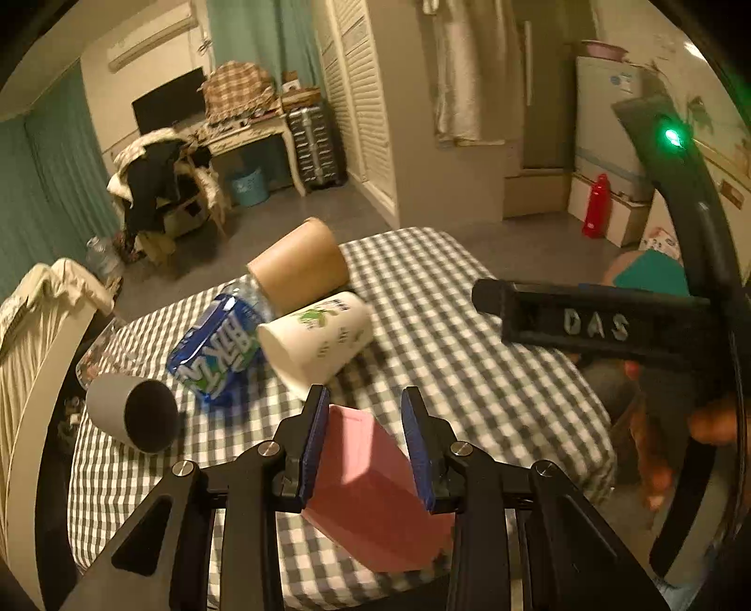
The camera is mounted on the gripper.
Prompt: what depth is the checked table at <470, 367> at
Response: It's 23.4cm away.

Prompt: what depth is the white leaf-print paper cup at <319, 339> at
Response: It's 21.0cm away.

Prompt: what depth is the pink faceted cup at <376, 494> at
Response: It's 8.6cm away.

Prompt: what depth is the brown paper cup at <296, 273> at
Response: It's 27.7cm away.

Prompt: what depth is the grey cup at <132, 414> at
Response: It's 21.4cm away.

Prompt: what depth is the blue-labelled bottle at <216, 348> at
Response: It's 21.9cm away.

